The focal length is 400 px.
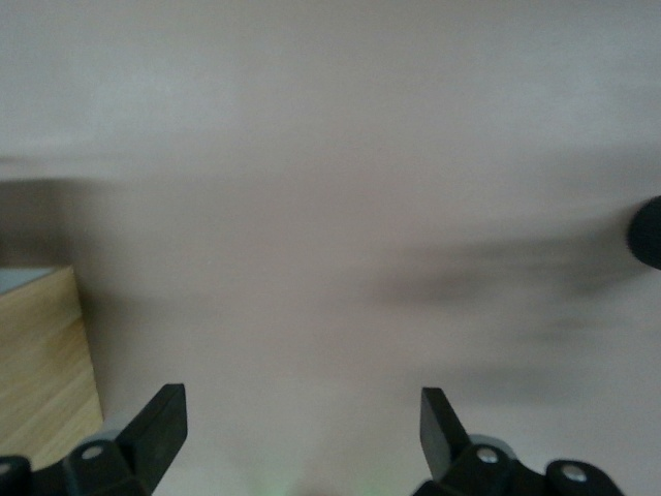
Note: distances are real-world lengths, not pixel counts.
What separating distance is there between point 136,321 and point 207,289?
0.118m

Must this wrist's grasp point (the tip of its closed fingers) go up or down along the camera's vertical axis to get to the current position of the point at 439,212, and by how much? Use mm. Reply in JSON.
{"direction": "up", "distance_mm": 108}

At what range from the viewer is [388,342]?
564mm

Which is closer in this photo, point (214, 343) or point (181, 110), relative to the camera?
point (181, 110)

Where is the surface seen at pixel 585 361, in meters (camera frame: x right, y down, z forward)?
(0.358, 0.158, 0.562)

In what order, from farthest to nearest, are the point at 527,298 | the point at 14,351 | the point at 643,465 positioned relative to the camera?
1. the point at 643,465
2. the point at 527,298
3. the point at 14,351

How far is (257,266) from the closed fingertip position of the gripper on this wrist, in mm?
388

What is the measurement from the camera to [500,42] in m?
0.460

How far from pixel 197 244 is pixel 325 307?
192mm

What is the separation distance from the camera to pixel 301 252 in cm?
53.3

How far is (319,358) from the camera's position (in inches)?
22.59

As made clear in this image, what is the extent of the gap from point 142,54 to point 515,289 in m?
0.559

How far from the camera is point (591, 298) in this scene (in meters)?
0.538

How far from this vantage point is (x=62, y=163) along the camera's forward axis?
510 mm

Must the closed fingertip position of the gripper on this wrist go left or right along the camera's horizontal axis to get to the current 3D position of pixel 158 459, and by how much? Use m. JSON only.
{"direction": "left", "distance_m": 0.046}

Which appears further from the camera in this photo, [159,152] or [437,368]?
[437,368]

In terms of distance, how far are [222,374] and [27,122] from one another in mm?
418

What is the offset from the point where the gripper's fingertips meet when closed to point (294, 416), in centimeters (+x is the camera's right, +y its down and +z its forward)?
(-4.7, 19.3, 43.8)

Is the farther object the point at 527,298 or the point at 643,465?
the point at 643,465

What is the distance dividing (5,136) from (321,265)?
434mm

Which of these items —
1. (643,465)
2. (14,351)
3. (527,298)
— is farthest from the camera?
(643,465)

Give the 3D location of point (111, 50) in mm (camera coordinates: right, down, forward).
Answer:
(-265, -238, 472)

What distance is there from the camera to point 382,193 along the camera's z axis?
0.509 m

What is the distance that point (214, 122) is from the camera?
49.1 cm

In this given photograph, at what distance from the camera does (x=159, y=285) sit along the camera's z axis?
55.1cm

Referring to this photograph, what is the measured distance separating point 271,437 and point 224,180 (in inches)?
15.54

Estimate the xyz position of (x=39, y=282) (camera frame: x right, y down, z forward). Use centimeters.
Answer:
(-36.5, 4.1, 49.2)
